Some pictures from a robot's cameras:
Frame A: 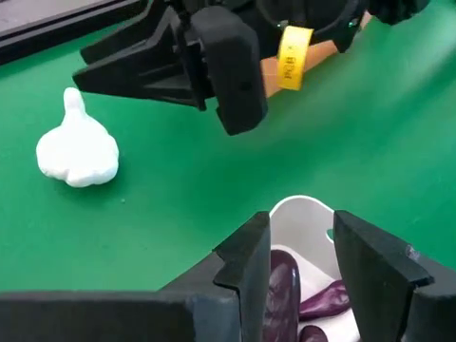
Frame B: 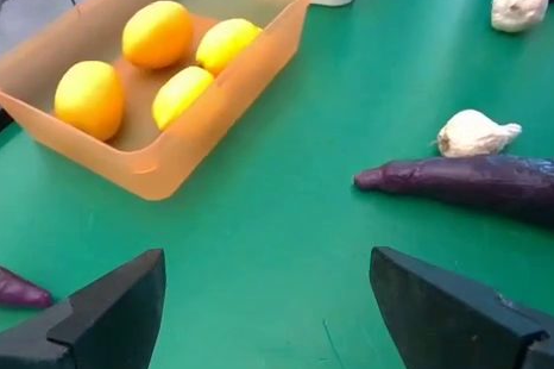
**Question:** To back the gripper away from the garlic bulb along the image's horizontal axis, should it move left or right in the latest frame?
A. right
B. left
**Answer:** B.

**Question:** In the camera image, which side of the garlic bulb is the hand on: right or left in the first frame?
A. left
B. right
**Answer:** B.

